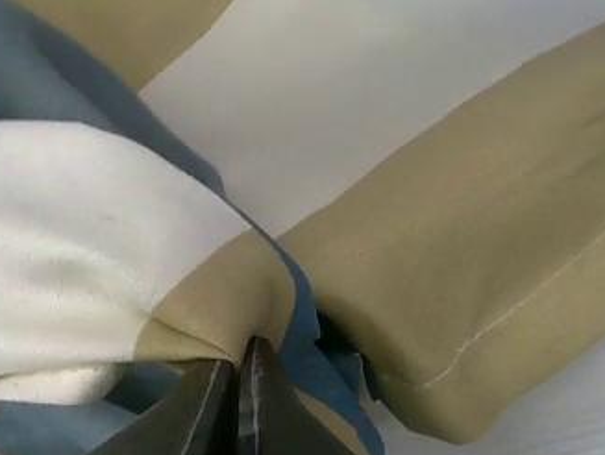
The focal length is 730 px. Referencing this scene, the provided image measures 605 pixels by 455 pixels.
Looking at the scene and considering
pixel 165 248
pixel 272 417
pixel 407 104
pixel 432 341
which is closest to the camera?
pixel 272 417

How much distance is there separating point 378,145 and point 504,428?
117 mm

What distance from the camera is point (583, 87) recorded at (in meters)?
0.242

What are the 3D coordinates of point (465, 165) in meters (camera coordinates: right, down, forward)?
(0.053, -0.020, 0.242)

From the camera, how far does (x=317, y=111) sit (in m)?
0.299

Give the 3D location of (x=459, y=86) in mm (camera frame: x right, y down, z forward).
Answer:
(60, -54, 285)

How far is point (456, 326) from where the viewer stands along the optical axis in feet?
0.736

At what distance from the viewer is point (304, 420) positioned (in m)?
0.098

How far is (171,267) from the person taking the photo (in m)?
0.139

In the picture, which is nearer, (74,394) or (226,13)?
(74,394)

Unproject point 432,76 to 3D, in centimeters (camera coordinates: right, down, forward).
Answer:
(5.0, -5.8, 28.9)

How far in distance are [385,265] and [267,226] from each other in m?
0.081

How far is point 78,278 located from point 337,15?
197 mm

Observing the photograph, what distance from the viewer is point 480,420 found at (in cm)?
23.1

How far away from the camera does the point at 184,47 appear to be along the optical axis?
1.054ft

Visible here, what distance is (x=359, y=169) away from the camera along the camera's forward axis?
11.44 inches

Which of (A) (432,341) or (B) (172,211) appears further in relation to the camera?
(A) (432,341)

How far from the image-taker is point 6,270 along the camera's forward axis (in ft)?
0.475

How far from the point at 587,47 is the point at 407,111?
6.7cm

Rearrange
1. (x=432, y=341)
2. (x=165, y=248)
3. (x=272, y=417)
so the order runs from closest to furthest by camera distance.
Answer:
1. (x=272, y=417)
2. (x=165, y=248)
3. (x=432, y=341)

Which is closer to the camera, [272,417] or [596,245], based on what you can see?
[272,417]

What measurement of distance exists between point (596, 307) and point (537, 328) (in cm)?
1.9
